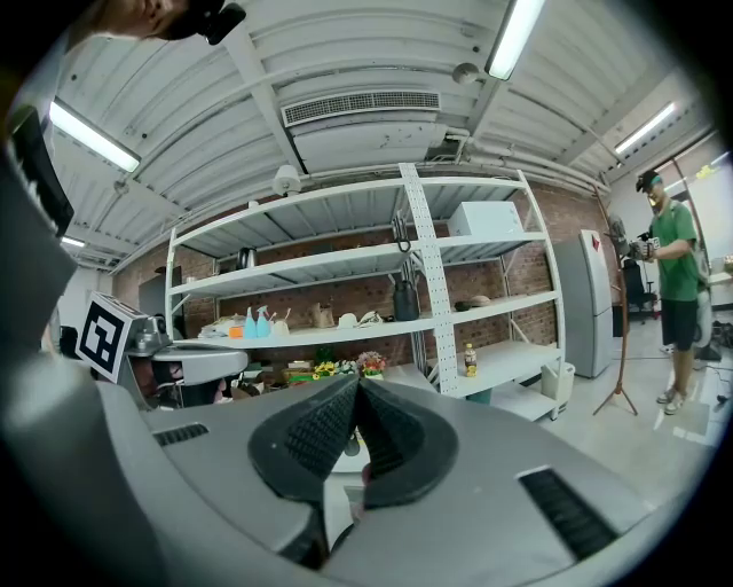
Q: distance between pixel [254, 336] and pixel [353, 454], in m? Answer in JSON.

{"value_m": 0.990}

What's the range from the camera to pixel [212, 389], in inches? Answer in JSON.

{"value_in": 6.3}

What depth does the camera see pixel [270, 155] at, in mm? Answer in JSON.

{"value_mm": 1476}

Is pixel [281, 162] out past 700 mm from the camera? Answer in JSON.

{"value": true}

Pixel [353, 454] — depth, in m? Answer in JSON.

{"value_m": 0.880}

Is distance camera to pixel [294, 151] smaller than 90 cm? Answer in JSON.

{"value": false}

